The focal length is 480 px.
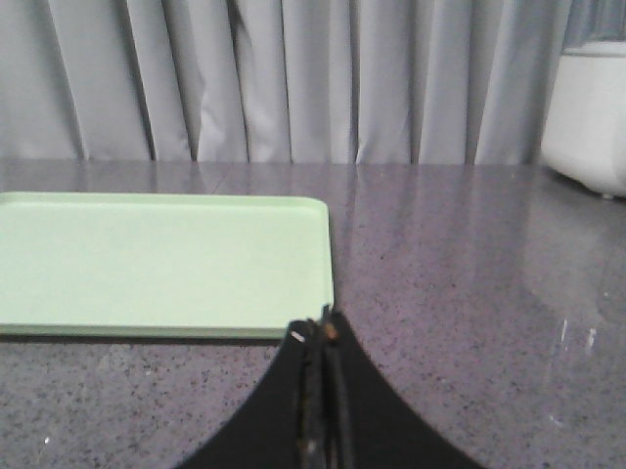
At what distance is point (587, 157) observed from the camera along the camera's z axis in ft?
1.861

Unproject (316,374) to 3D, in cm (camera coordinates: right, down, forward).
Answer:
(0.1, 2.8, 8.8)

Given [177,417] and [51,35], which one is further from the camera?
[51,35]

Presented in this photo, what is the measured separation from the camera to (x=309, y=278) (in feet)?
1.233

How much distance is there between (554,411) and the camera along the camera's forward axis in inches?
9.72

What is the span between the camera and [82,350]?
0.292 m

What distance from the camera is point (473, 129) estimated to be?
2.418 ft

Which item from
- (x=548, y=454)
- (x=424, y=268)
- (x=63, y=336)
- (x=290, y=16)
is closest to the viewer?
(x=548, y=454)

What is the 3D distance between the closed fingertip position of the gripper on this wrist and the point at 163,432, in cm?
15.3

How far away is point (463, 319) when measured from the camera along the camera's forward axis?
0.329m

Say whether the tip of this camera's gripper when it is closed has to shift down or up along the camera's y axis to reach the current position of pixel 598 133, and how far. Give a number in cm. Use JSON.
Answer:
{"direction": "up", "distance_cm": 13.4}

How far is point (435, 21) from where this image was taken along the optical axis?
2.177 ft

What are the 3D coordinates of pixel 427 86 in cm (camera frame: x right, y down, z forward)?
(17.1, -19.8, 70.1)

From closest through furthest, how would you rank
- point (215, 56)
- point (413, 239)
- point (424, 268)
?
point (424, 268) → point (413, 239) → point (215, 56)

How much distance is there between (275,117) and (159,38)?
20.1cm

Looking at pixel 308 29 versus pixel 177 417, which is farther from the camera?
pixel 308 29

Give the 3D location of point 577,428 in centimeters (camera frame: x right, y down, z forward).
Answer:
(13.0, 10.0, 23.6)

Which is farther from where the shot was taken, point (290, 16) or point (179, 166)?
point (179, 166)

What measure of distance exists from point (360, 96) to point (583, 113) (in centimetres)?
29.0

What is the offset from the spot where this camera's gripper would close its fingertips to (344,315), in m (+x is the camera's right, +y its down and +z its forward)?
(0.021, 0.031, 0.215)

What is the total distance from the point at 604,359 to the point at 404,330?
4.61 inches

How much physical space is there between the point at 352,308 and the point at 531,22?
54.8cm

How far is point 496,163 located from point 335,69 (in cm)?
28.6

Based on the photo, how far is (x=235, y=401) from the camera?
0.252 meters

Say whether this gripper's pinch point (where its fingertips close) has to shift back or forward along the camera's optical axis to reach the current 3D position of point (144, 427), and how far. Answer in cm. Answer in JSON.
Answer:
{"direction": "forward", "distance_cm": 11.8}

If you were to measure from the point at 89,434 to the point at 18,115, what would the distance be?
677 millimetres

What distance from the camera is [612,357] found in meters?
0.291
